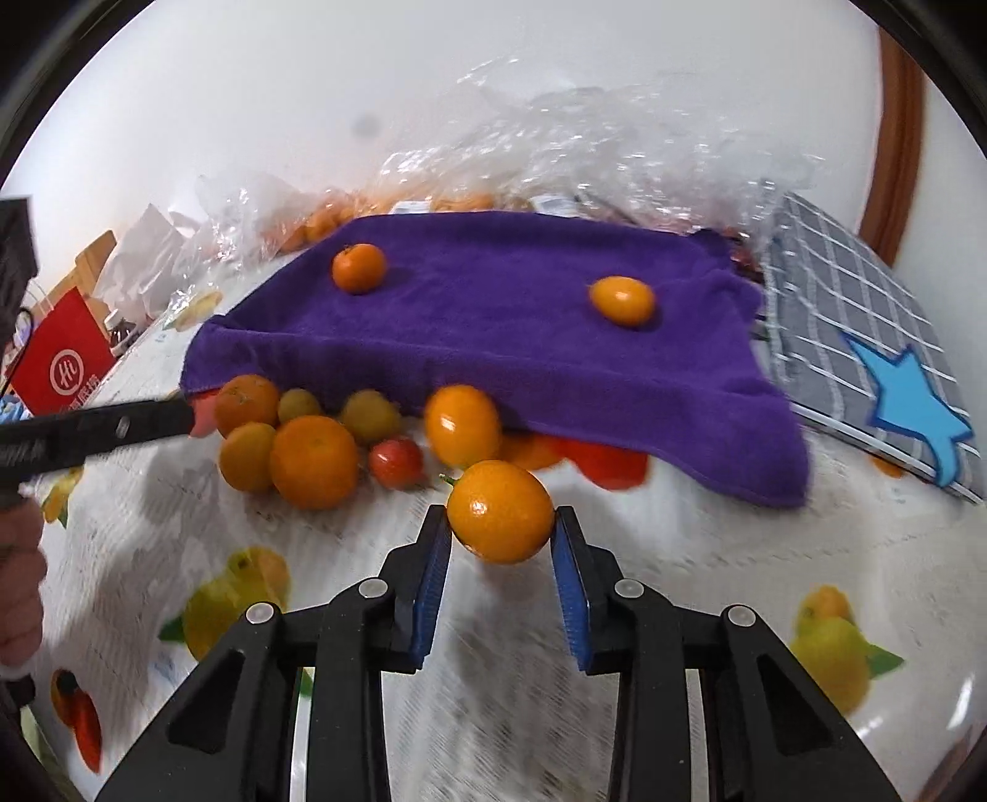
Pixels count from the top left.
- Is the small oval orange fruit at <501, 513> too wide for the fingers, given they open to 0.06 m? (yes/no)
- no
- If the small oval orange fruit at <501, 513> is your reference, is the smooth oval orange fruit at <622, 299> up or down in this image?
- up
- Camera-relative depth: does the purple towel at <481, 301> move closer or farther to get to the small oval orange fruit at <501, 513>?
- closer
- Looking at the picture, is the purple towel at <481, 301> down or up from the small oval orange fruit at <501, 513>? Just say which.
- up
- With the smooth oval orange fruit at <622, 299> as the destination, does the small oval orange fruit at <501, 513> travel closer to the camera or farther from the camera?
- farther
